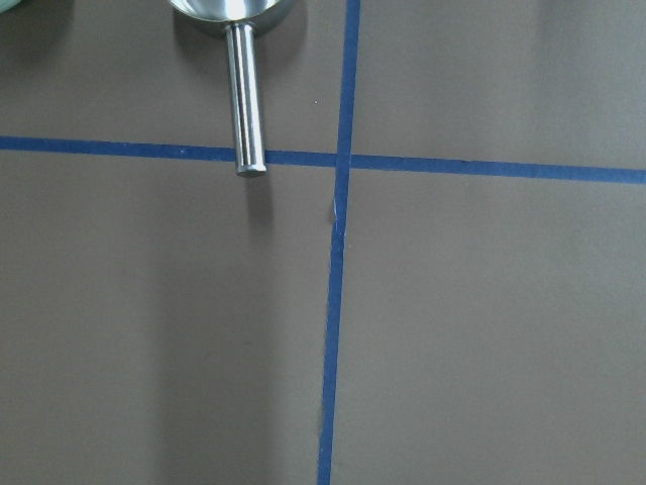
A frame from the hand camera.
Estimate how far from the lens the spot at pixel (222, 171) is. Measure in cm. Reply in plain English.

It's about 34.5cm away.

Could you estimate how far the spot at pixel (391, 53) is from the camera? Measure in cm. Reply in plain English.

Depth: 33.9cm.

Compute the depth of the spot at pixel (276, 24) in camera coordinates. Measure in cm. Reply in plain English.

I'd say 31.4cm.

How distant is the spot at pixel (6, 82) from the spot at pixel (469, 382)? Measure in cm. Reply in plain English.

It comes to 41.0cm.

what depth is the spot at pixel (22, 448) at
Measure in cm. Reply in plain English.

It's roughly 35.6cm from the lens.

How far off is the spot at pixel (375, 232) from whoever took this picture? Measure in cm. Reply in plain English.

Maybe 34.4cm.

